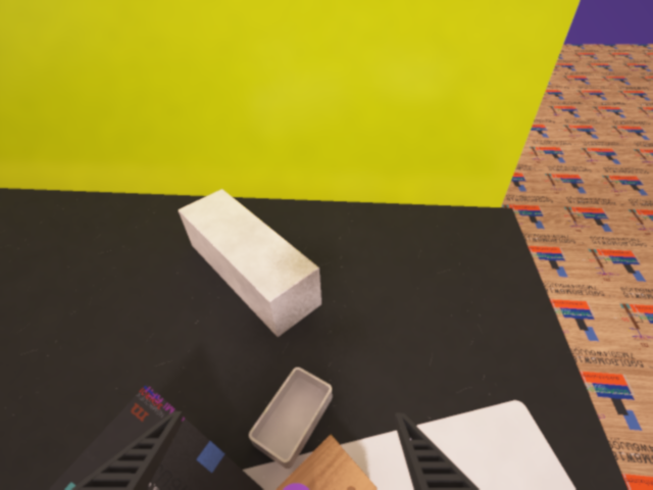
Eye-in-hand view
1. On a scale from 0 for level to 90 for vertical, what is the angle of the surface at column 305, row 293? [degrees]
90
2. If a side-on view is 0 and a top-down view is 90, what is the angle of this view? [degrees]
44
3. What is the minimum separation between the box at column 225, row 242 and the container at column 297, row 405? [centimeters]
5.7
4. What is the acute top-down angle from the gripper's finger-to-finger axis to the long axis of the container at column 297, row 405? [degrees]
59
